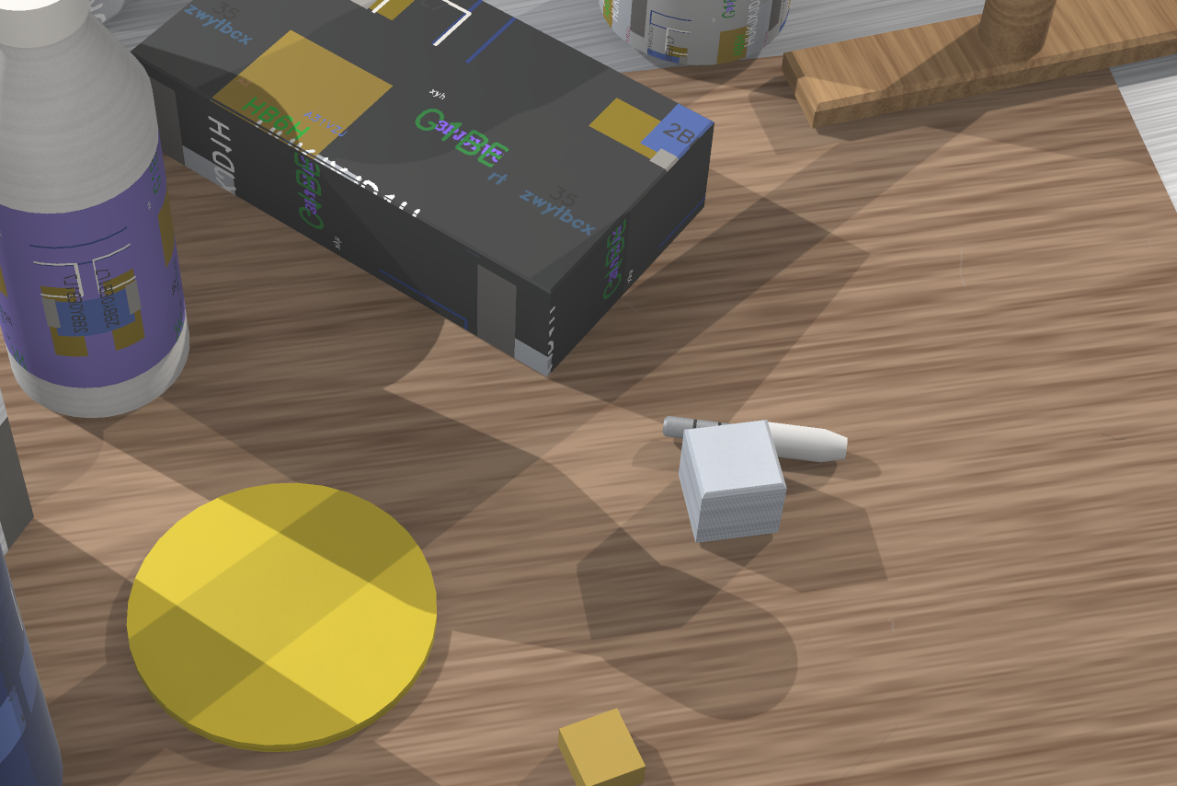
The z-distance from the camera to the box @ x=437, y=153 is 71.4 cm.
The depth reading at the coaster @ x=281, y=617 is 65.2 cm.
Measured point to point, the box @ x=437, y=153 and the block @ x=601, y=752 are 20.2 cm apart.
